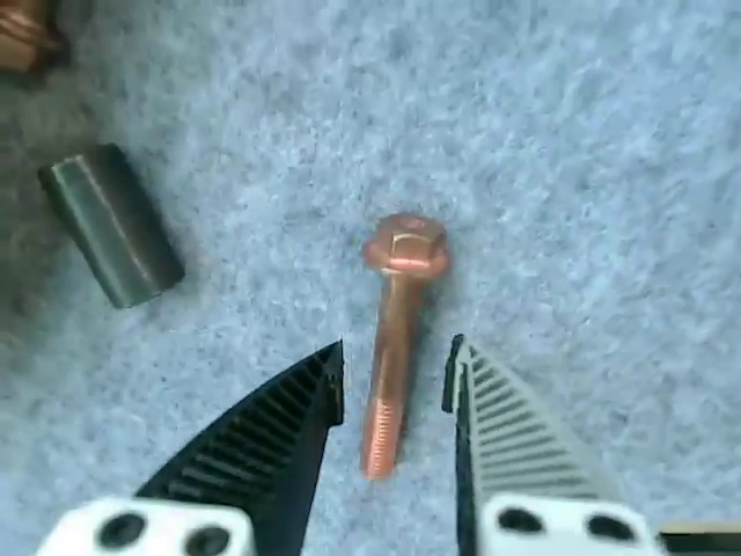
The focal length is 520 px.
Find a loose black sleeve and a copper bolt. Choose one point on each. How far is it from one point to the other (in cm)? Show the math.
Loose black sleeve: at (111, 226), depth ≈ 11.2 cm
Copper bolt: at (400, 324), depth ≈ 12.5 cm
Offset in the image plane ≈ 6.6 cm
Depth offset = 12.5 - 11.2 = 1.3 cm
Distance = sqrt(offset in the image plane^2 + depth offset^2) = sqrt(6.6^2 + 1.3^2) = 6.7 cm
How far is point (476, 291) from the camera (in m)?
0.127
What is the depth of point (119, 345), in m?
0.138
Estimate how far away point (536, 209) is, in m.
0.118
